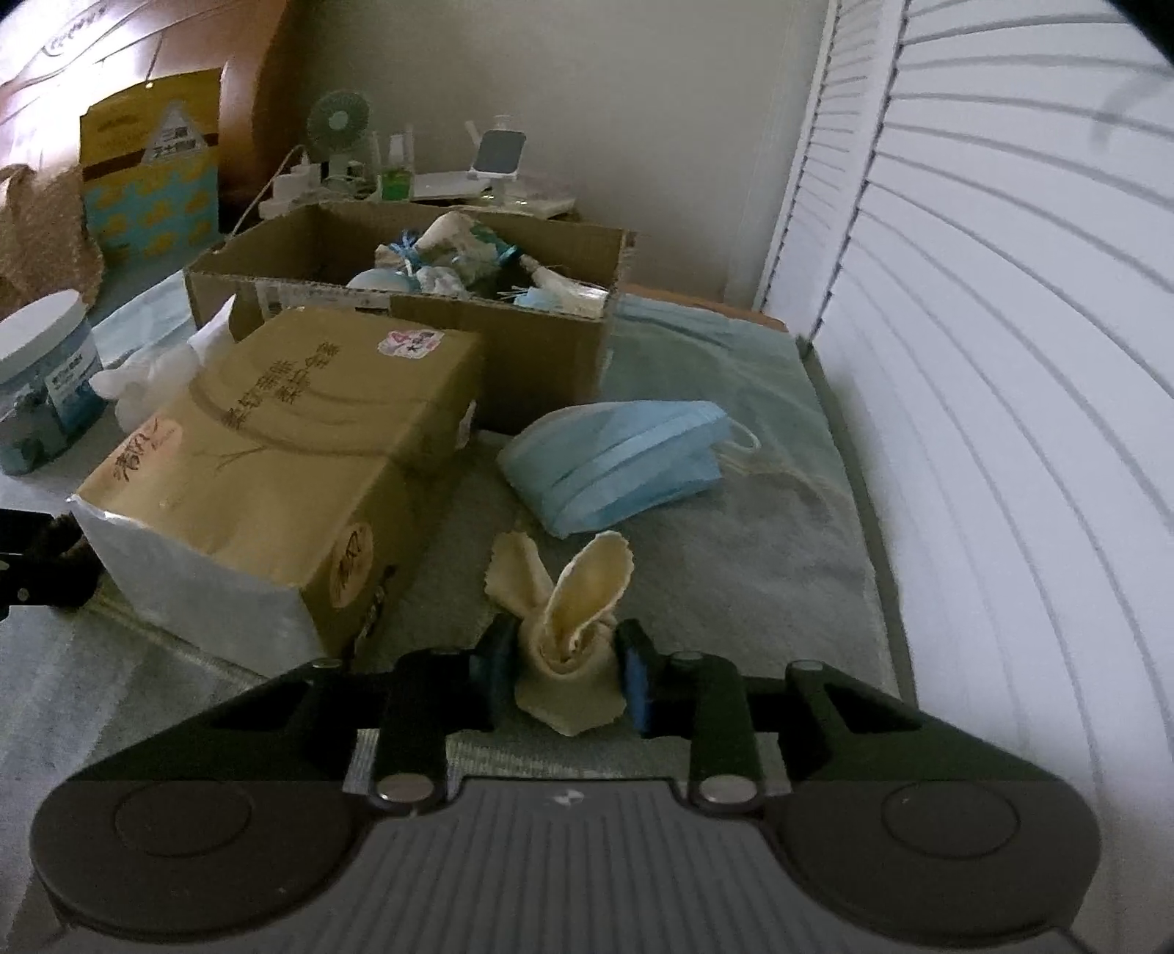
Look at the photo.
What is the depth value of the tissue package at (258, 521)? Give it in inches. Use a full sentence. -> The z-distance from the camera to the tissue package at (258, 521) is 4.7 in.
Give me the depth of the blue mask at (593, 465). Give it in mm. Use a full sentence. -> The depth of the blue mask at (593, 465) is 193 mm.
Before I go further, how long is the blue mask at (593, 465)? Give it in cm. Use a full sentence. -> Along its longest axis, the blue mask at (593, 465) measures 8.5 cm.
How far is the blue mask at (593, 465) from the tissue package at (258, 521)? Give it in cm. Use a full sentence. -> The straight-line distance between the blue mask at (593, 465) and the tissue package at (258, 521) is 11.4 cm.
